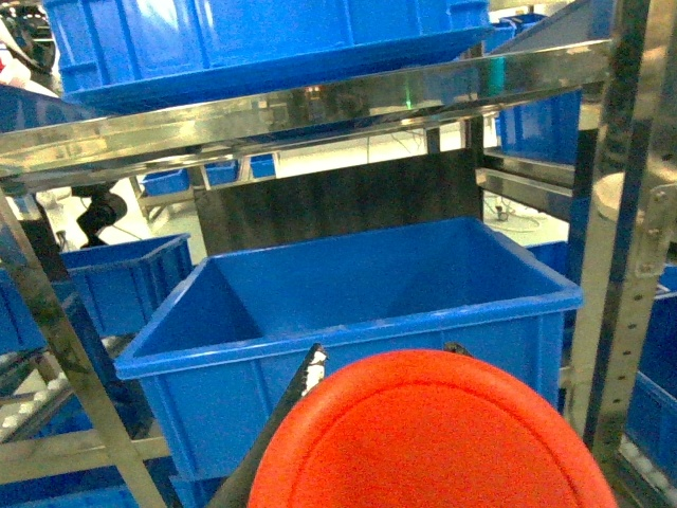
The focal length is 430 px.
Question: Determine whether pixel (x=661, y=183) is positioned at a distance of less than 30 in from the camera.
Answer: yes

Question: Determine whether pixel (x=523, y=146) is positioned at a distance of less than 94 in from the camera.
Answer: yes

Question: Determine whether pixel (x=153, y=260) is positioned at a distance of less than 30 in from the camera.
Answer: no

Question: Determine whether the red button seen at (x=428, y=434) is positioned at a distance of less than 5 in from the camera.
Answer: yes

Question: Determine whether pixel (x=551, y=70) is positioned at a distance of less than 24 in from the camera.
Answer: yes

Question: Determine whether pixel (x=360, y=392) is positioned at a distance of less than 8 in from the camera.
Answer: yes

